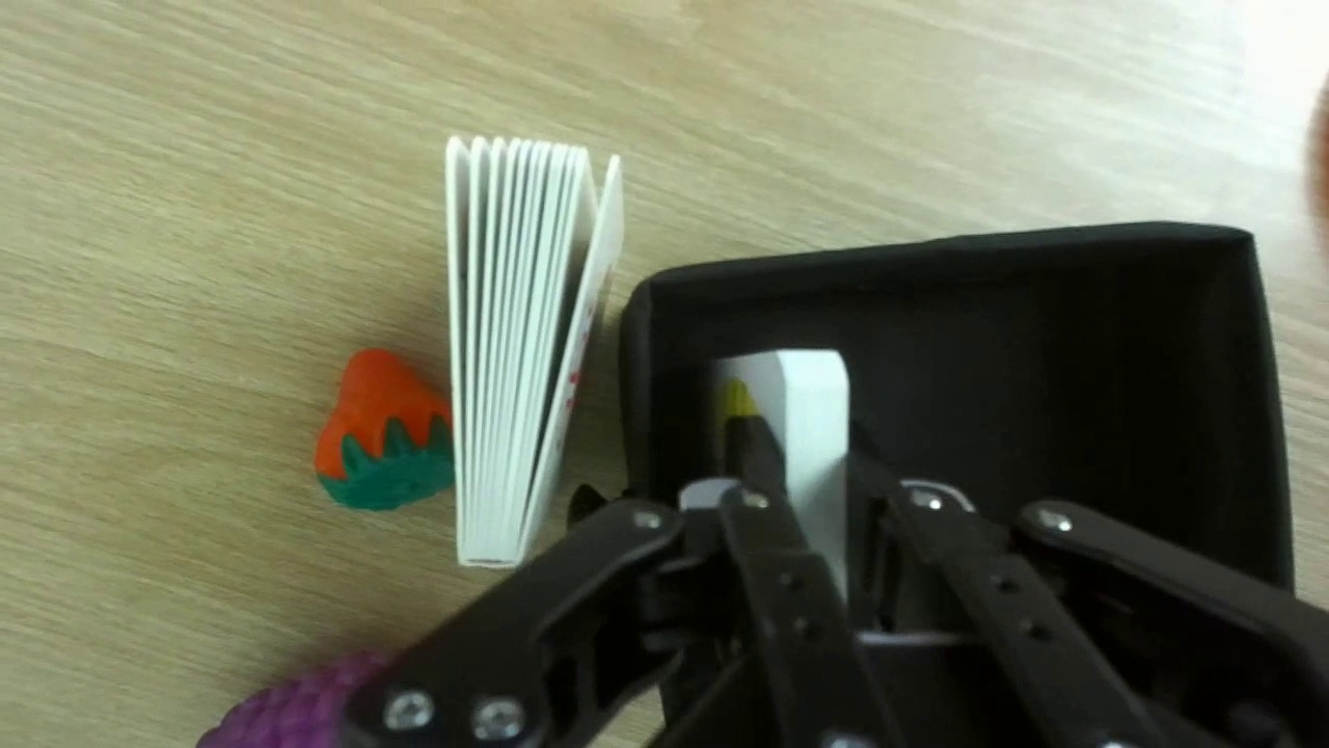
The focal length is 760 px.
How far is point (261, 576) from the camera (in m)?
0.25
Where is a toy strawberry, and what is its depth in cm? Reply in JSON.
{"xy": [384, 432], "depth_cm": 21.1}
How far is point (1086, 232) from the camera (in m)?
0.20
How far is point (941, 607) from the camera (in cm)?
10.7
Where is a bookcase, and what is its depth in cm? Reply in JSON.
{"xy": [1079, 385], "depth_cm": 25.9}
